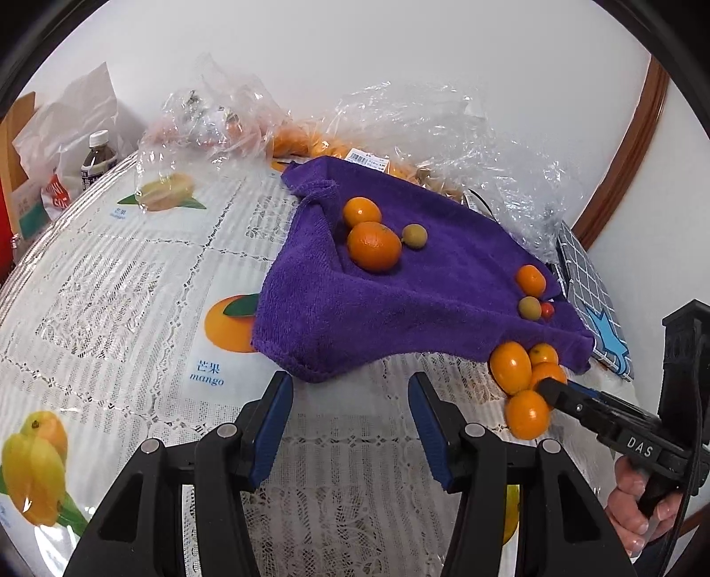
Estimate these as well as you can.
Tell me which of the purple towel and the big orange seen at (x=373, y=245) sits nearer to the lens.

the purple towel

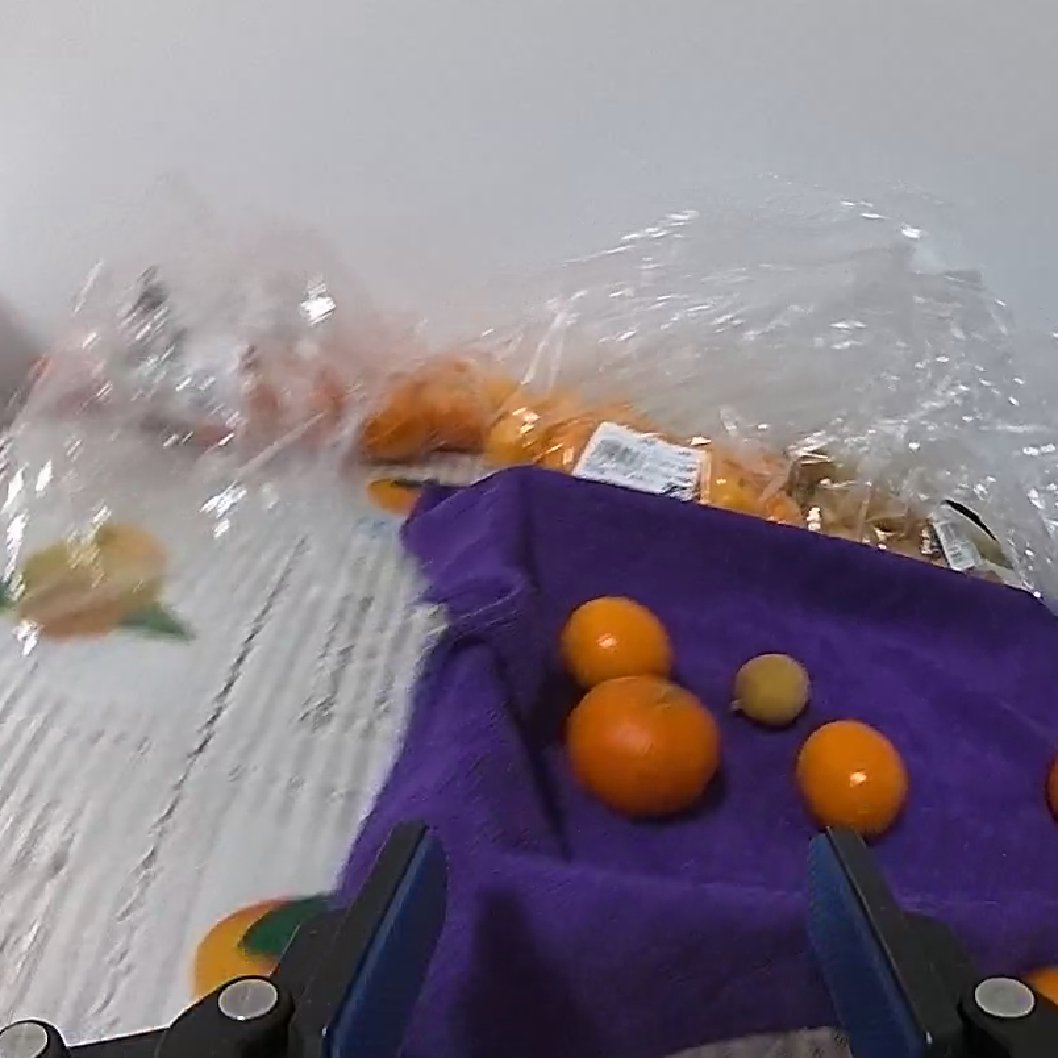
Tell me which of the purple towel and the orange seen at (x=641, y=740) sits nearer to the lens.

the purple towel

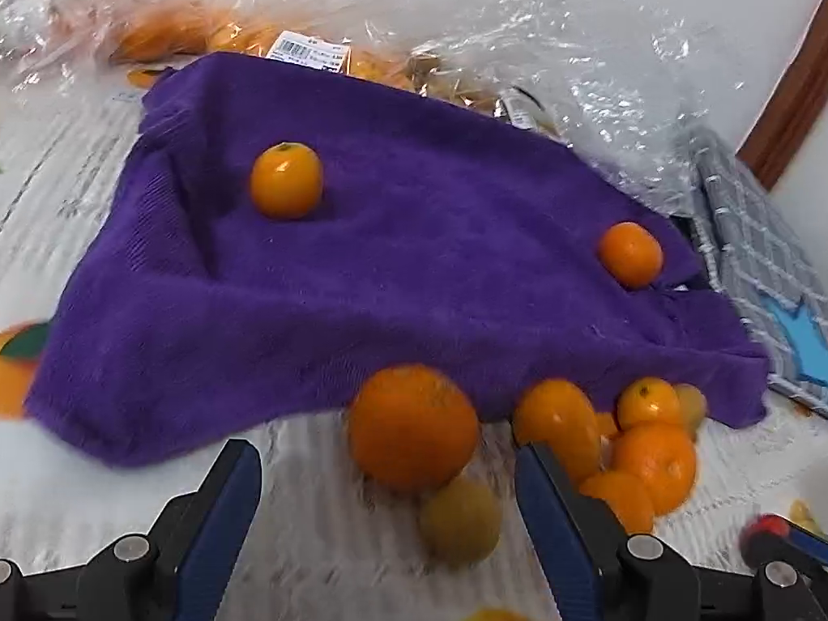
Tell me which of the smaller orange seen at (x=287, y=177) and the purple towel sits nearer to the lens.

the purple towel

